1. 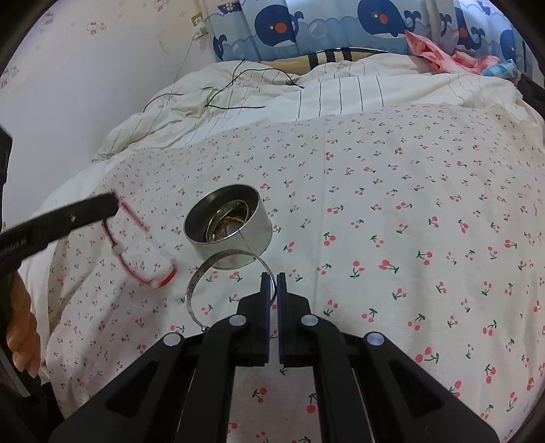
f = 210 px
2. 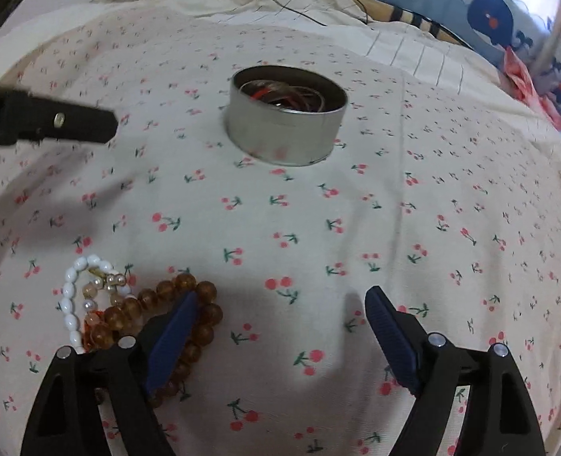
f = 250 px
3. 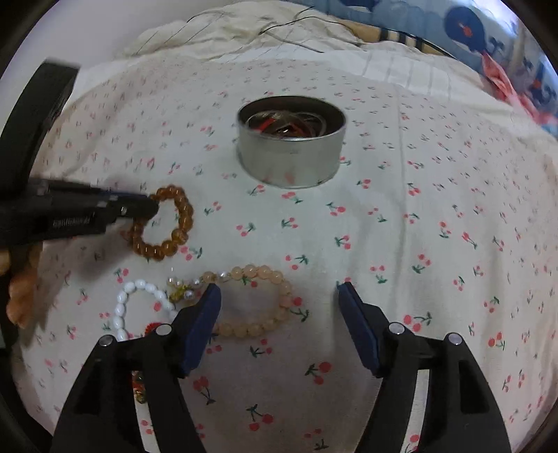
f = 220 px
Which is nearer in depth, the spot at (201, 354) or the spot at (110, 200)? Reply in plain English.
Should be the spot at (201, 354).
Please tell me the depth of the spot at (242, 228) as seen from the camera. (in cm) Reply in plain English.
15.0 cm from the camera.
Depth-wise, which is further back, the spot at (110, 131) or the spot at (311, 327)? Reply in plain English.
The spot at (110, 131) is further.
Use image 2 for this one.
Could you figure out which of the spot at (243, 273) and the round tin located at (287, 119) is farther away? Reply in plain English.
The round tin located at (287, 119), I'd say.
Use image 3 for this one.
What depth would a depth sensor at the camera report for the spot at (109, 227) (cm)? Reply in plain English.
It's roughly 16.1 cm from the lens.
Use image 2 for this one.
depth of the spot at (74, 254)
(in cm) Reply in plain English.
11.9 cm, roughly.
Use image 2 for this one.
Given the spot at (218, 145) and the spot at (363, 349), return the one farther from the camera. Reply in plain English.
the spot at (218, 145)
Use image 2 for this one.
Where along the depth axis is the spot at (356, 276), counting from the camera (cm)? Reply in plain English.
Roughly 13.5 cm.
